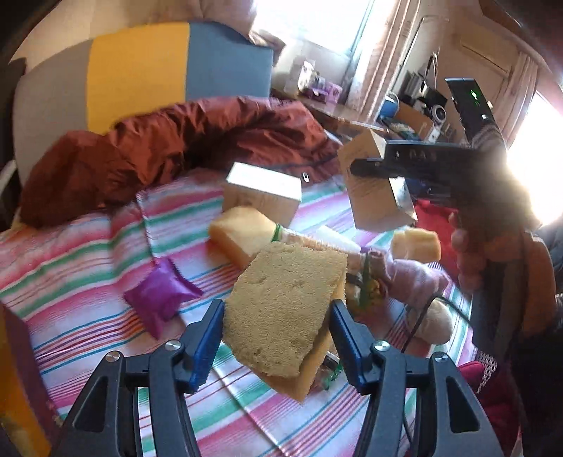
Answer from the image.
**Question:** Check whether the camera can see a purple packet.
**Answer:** yes

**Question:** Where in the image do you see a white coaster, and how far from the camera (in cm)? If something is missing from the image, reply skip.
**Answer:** skip

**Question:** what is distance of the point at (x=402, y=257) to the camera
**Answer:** I'd say 24.3 cm.

